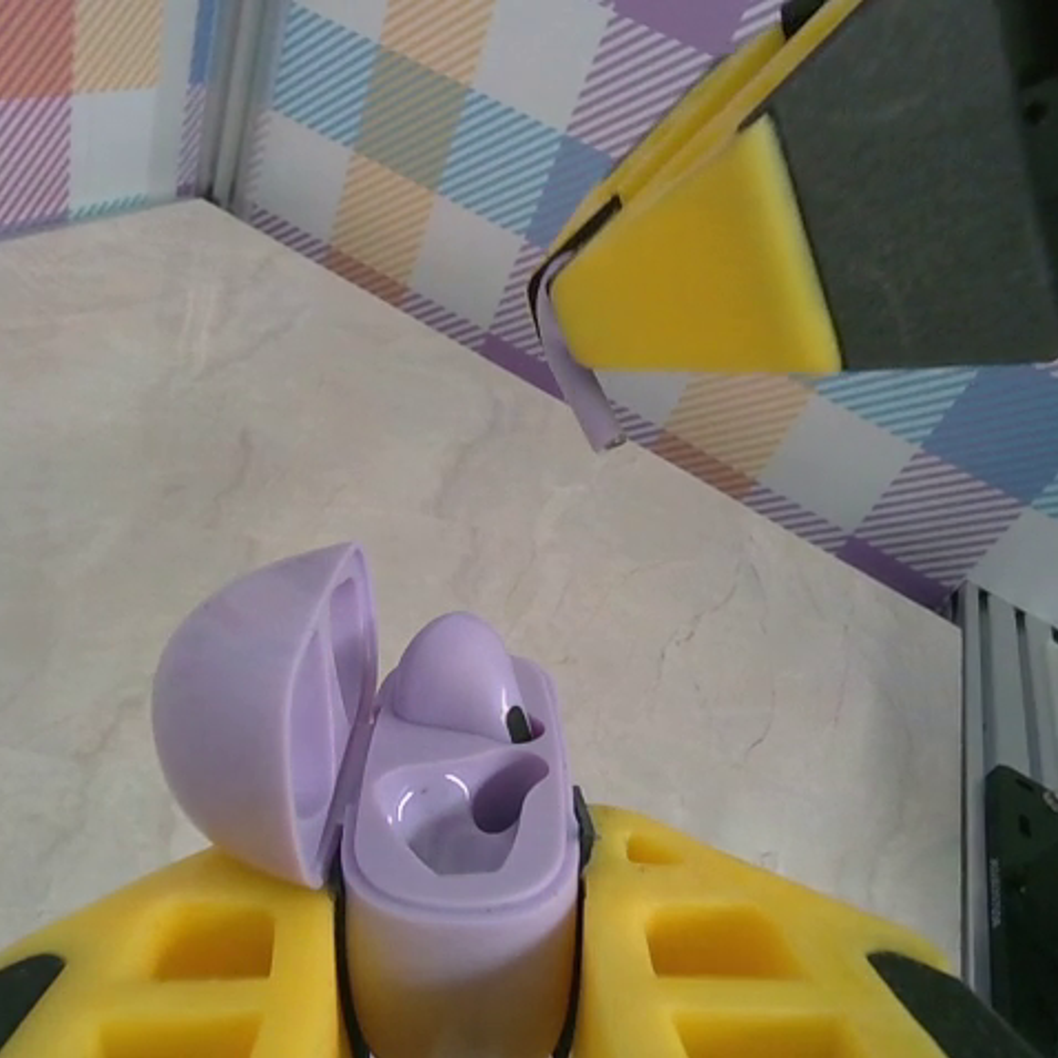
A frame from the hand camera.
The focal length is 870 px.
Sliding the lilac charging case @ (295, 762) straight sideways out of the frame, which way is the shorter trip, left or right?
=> left
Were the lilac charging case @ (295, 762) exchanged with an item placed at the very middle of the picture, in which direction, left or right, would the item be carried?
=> left
